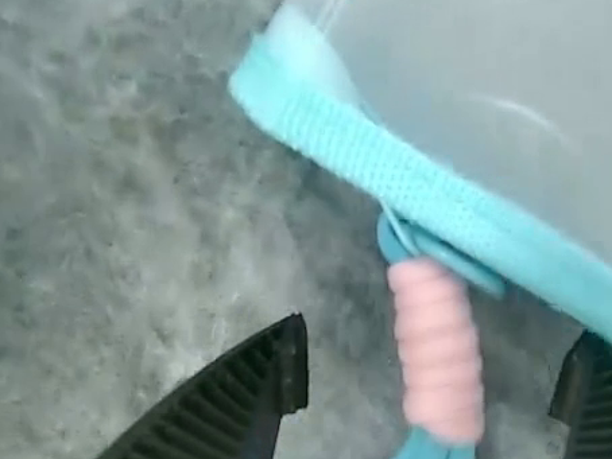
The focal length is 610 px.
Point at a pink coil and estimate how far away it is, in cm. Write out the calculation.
Location: (436, 331)
Edge pixels: (427, 258), (449, 443)
Size in the image = √((449 - 427)² + (443 - 258)²) = 186 px
Real size ≈ 3.8 cm
Depth = focal length · real size / size in the image = 610 · 3.8 / 186 = 12.5 cm
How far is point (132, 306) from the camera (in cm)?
13.3
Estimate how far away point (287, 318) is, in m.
0.129
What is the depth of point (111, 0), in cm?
11.6
